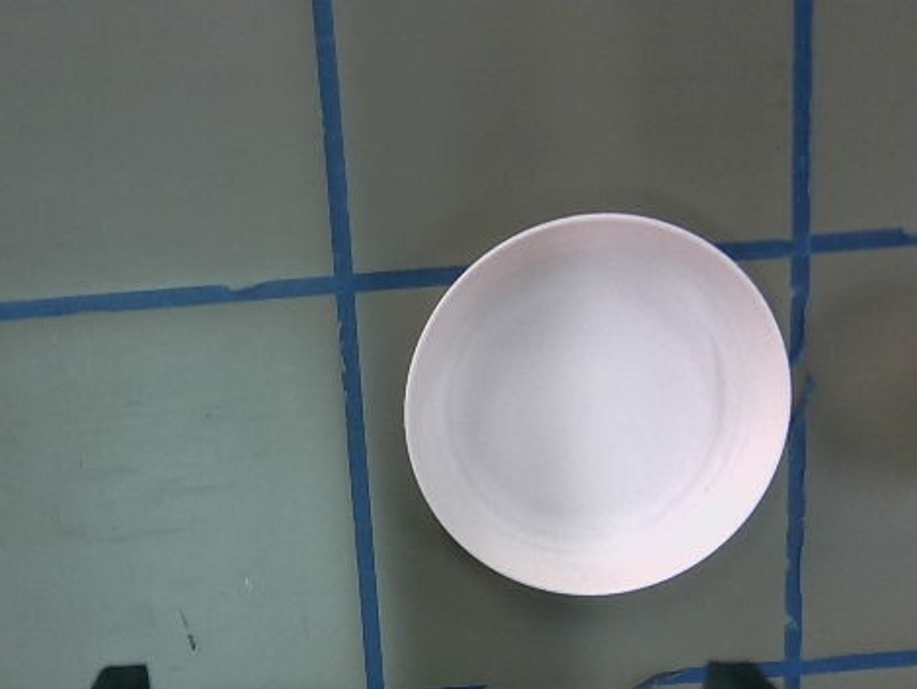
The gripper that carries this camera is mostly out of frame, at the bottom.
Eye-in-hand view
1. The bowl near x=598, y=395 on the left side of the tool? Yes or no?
No
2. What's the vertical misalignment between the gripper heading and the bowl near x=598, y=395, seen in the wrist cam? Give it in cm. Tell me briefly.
Should be 0.7 centimetres up.
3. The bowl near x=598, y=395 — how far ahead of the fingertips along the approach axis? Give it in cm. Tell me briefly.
Around 34.0 centimetres forward.
